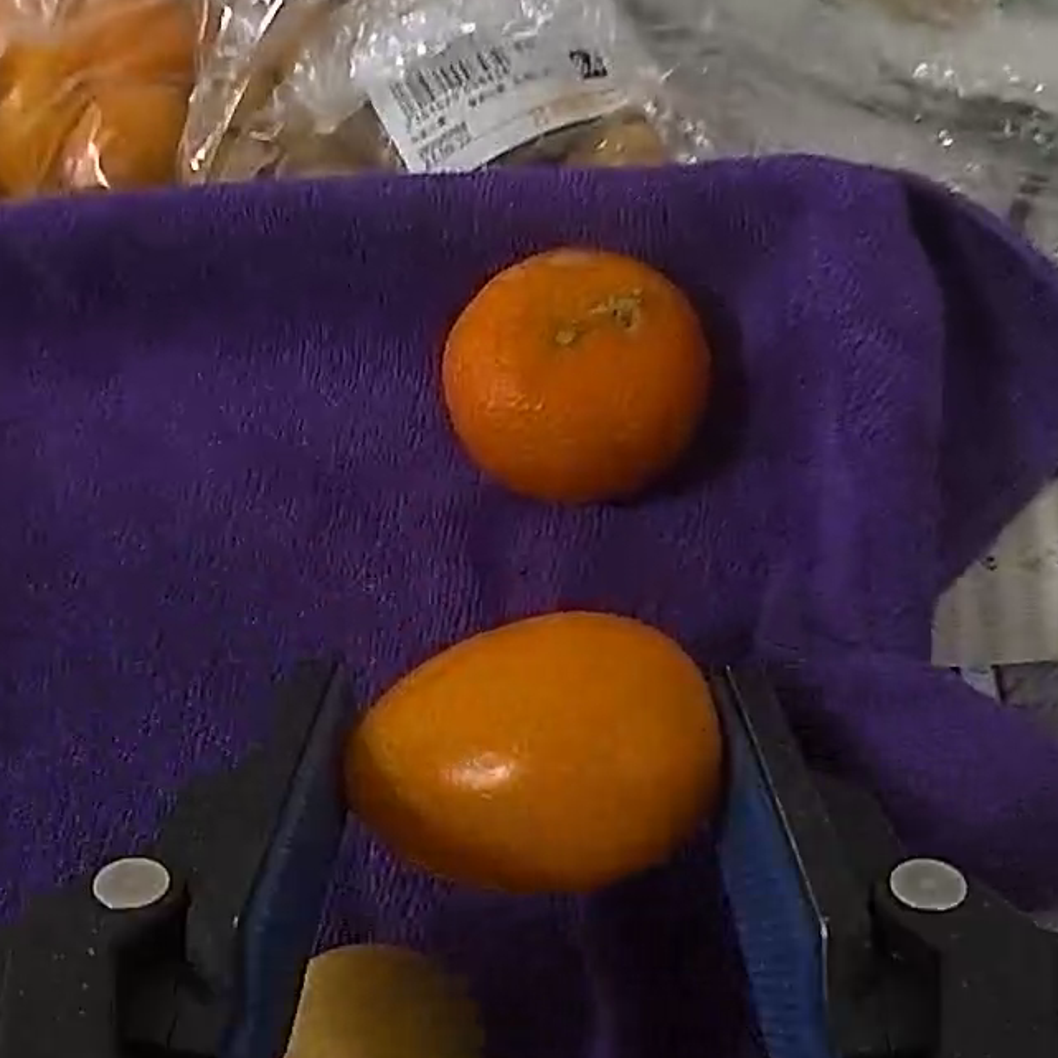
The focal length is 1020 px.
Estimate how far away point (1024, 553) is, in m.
0.15
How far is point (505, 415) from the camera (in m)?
0.15
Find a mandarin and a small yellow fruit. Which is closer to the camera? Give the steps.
Mandarin: pixel (576, 377), depth ≈ 14.8 cm
Small yellow fruit: pixel (382, 1048), depth ≈ 10.1 cm
Depths: 10.1 < 14.8
Closer: small yellow fruit
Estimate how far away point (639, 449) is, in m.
0.15
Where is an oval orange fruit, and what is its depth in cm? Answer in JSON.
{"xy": [535, 751], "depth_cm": 9.4}
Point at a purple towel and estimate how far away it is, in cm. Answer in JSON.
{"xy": [15, 467], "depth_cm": 18.8}
